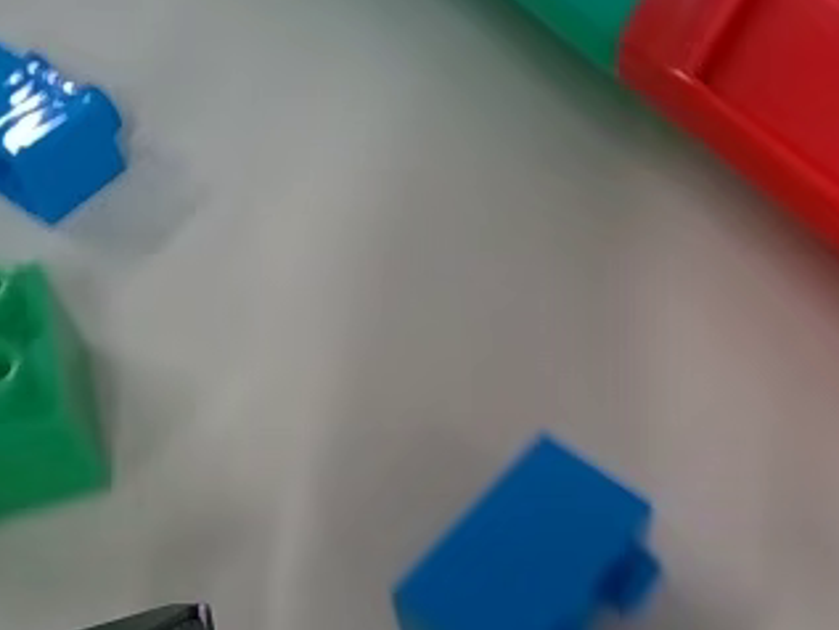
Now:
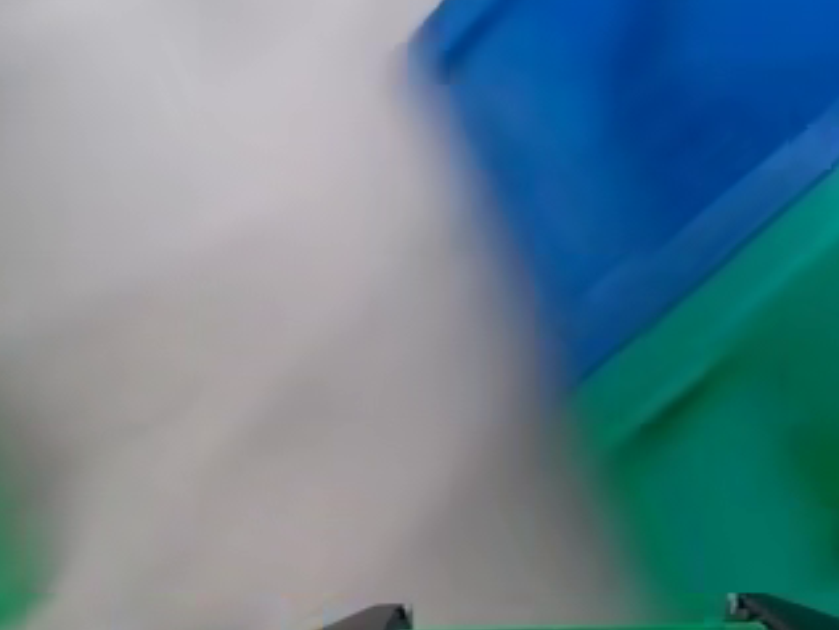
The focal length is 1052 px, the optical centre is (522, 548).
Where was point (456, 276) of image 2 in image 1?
out of view
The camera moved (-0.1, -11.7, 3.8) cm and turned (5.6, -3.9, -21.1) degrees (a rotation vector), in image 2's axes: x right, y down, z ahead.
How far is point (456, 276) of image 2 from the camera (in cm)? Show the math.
In image 1: out of view, so can't triangulate
Estimated depth ≈ 25.5 cm
